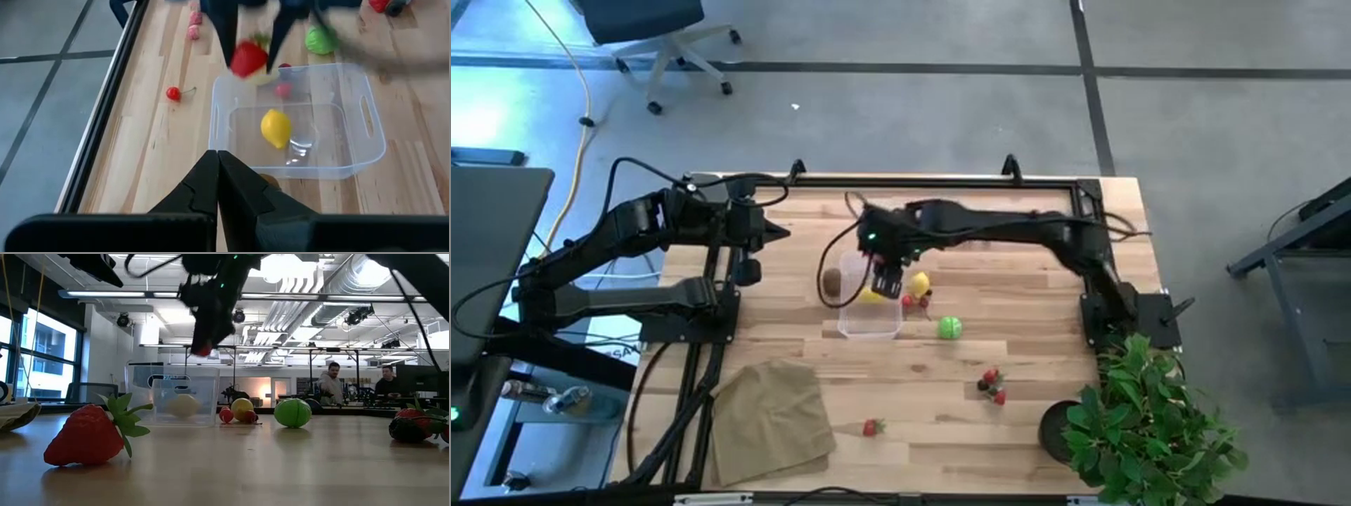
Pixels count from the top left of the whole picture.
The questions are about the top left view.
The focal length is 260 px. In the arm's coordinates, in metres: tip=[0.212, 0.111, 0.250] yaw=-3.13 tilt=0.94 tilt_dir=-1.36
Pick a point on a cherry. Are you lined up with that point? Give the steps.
Cherry: pixel (173, 93)
Spot straight below the gripper: (260, 240)
Offset right in the picture ≈ -0.118 m
Offset up in the picture ≈ 0.239 m
Picture right, in the arm's axes = (cos(yaw), sin(yaw)) = (cos(-3.13), sin(-3.13)) = (-1.000, -0.012)
Picture up, in the arm's axes = (-sin(yaw), cos(yaw)) = (0.012, -1.000)
Move = offset right · picture right + offset up · picture up = -0.118 · (-1.000, -0.012) + 0.239 · (0.012, -1.000) = (0.121, -0.238) m
New position = tip + move = (0.212, 0.111) + (0.121, -0.238) = (0.333, -0.127) m
Length of the move = √(0.121² + (-0.238)²) = 0.267 m
Lined up (within 0.02 m)? 0.267 ≥ 0.02, so no
